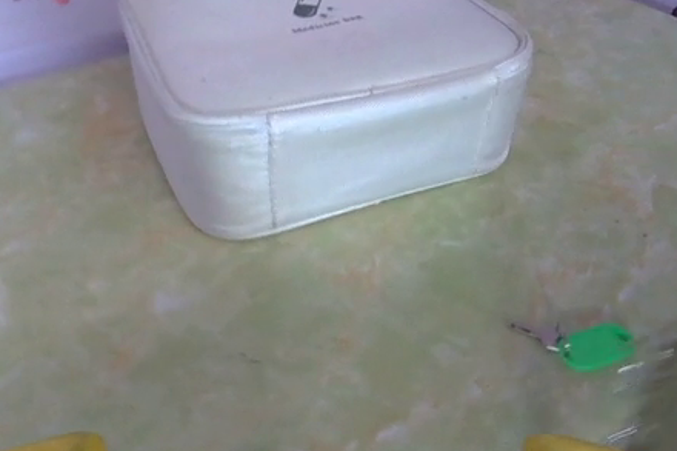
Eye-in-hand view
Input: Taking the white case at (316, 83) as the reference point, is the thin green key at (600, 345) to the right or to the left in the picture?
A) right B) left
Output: A
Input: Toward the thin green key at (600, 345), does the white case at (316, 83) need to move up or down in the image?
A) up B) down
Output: B
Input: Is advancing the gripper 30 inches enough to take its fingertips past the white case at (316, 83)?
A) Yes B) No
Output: A
